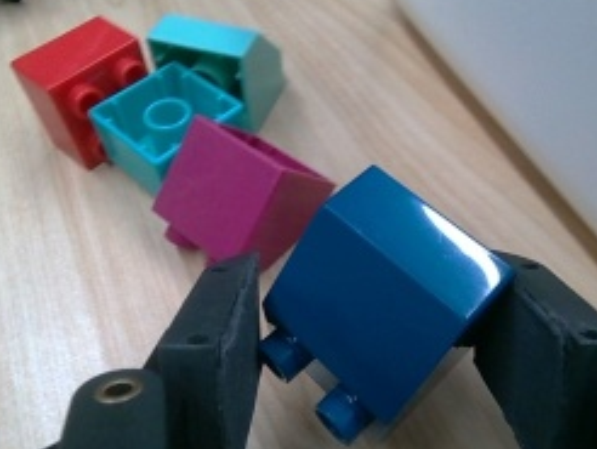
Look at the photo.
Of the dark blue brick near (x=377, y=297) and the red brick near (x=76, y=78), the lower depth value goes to the dark blue brick.
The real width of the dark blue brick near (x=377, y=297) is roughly 31 millimeters.
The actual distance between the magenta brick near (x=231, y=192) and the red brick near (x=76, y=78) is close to 61 millimeters.
